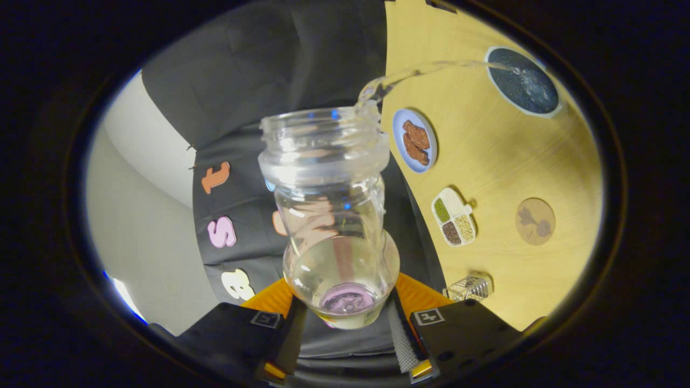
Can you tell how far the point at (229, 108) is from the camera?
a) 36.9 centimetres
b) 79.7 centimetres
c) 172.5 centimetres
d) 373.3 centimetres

b) 79.7 centimetres

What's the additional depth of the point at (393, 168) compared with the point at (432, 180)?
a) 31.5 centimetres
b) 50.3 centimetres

a) 31.5 centimetres

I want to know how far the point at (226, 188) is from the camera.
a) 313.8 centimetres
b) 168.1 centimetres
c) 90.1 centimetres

c) 90.1 centimetres

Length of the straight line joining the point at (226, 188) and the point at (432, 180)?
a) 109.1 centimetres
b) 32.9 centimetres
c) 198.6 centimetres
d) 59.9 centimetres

a) 109.1 centimetres

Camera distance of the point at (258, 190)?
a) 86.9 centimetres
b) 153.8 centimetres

a) 86.9 centimetres

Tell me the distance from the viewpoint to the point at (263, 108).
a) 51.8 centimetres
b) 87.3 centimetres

b) 87.3 centimetres

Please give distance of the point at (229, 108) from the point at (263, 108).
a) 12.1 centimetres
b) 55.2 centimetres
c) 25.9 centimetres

c) 25.9 centimetres

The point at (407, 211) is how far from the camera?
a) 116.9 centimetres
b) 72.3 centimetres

b) 72.3 centimetres

